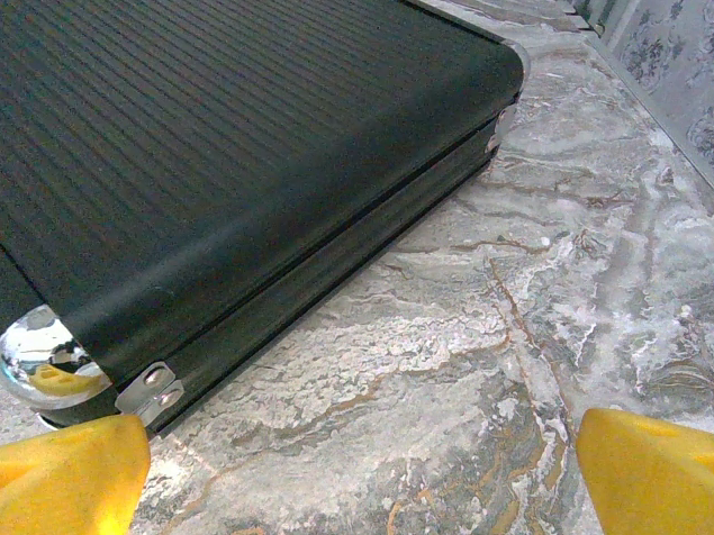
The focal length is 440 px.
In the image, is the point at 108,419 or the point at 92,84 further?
the point at 92,84

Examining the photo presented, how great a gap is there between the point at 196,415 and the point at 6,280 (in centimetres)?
7.3

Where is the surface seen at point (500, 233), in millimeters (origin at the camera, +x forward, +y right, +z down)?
(204, 67, -16)

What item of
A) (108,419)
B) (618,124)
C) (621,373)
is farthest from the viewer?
(618,124)

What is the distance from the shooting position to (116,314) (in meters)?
0.092

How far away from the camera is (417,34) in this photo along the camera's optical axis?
17.9 centimetres

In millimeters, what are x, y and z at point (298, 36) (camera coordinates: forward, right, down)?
(170, -23, -90)

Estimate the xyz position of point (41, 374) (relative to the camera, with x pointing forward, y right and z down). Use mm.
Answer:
(84, -61, 21)

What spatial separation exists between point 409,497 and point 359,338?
56 millimetres

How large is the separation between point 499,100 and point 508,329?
91mm

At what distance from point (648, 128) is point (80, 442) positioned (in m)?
0.318

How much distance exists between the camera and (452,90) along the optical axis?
6.24 inches

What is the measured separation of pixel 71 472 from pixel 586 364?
16.4 cm

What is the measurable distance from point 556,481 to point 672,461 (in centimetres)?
8.4

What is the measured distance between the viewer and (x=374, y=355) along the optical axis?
6.36 inches

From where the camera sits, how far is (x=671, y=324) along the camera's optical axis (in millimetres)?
180

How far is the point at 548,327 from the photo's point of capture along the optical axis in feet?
0.574

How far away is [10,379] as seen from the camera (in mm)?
84

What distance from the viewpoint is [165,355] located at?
103mm

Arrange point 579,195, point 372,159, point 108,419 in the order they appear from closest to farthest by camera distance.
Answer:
1. point 108,419
2. point 372,159
3. point 579,195

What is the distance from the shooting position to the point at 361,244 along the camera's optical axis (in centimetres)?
15.0

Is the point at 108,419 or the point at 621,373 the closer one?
the point at 108,419

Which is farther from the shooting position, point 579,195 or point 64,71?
point 579,195
